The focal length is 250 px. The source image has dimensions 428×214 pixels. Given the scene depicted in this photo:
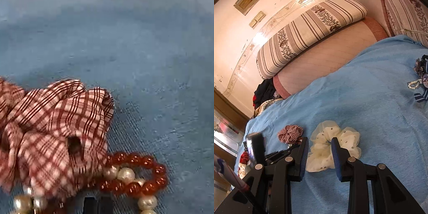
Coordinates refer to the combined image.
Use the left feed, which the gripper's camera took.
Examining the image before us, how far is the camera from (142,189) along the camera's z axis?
117 mm

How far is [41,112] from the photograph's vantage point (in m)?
0.120

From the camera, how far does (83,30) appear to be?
0.226 metres

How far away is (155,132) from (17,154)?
8.1 centimetres

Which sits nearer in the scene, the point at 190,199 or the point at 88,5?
the point at 190,199

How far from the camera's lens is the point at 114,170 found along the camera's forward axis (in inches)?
4.82

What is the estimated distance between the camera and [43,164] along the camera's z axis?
3.96 inches

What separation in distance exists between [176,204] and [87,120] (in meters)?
0.062

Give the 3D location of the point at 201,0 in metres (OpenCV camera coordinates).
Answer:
(0.134, -0.155, 0.319)

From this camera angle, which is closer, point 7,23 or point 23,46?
point 23,46

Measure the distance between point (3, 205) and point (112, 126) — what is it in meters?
0.077

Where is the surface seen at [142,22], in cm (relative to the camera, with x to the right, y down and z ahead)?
(3.6, -8.7, 24.5)

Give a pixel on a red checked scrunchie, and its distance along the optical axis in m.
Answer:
[18, 140], 0.108 m

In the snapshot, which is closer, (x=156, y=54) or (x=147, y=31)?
(x=156, y=54)

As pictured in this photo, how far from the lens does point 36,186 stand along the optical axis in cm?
9.7

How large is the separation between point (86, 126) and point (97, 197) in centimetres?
3.5

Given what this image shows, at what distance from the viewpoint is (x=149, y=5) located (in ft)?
0.931

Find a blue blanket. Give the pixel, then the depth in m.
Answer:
(182, 63), 0.194 m

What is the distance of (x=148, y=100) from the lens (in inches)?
6.45
